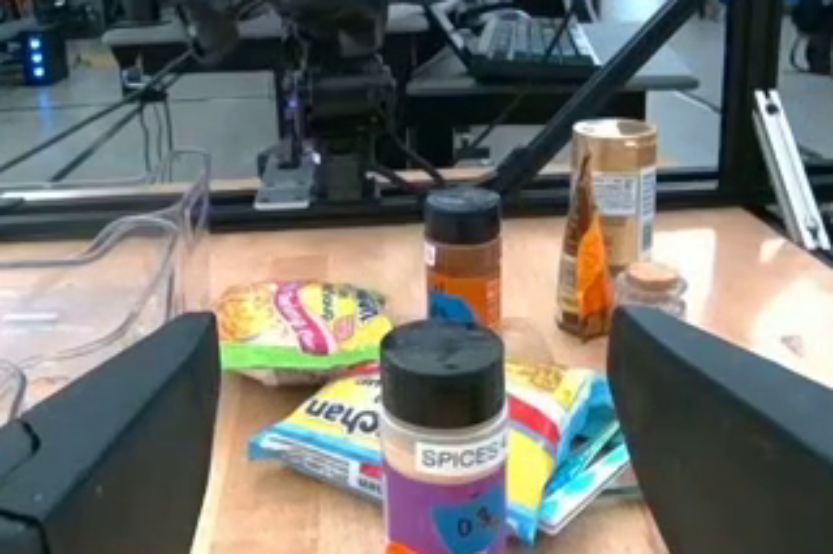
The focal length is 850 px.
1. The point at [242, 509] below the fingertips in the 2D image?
yes
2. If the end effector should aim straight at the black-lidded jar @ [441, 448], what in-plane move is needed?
2.8cm right and 12.9cm down
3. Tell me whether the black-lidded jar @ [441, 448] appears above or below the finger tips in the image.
below
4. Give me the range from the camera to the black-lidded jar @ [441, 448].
approximately 29.1cm
